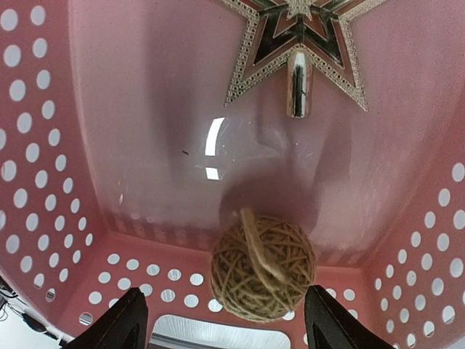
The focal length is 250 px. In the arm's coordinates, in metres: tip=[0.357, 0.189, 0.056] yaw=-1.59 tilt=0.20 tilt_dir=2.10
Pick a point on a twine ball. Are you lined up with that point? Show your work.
Twine ball: pixel (263, 269)
Going straight down, the gripper lands at: (235, 249)
Error right in the picture ≈ 0.014 m
Error up in the picture ≈ -0.002 m
Picture right, in the arm's axes = (cos(yaw), sin(yaw)) = (cos(-1.59), sin(-1.59)) = (-0.019, -1.000)
Picture up, in the arm's axes = (-sin(yaw), cos(yaw)) = (1.000, -0.019)
Move = error right × picture right + error up × picture up = 0.014 × (-0.019, -1.000) + (-0.002) × (1.000, -0.019) = (-0.002, -0.014) m
Target = tip + move = (0.357, 0.189) + (-0.002, -0.014) = (0.355, 0.175) m
Length of the move = √((-0.002)² + (-0.014)²) = 0.014 m
Lined up (within 0.02 m)? 0.014 < 0.02, so yes
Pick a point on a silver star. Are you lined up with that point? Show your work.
Silver star: pixel (298, 43)
Going straight down, the gripper lands at: (235, 249)
Error right in the picture ≈ 0.020 m
Error up in the picture ≈ 0.090 m
Picture right, in the arm's axes = (cos(yaw), sin(yaw)) = (cos(-1.59), sin(-1.59)) = (-0.019, -1.000)
Picture up, in the arm's axes = (-sin(yaw), cos(yaw)) = (1.000, -0.019)
Move = error right × picture right + error up × picture up = 0.020 × (-0.019, -1.000) + 0.090 × (1.000, -0.019) = (0.090, -0.022) m
Target = tip + move = (0.357, 0.189) + (0.090, -0.022) = (0.447, 0.167) m
Length of the move = √(0.090² + (-0.022)²) = 0.093 m
Lined up (within 0.02 m)? 0.093 ≥ 0.02, so no
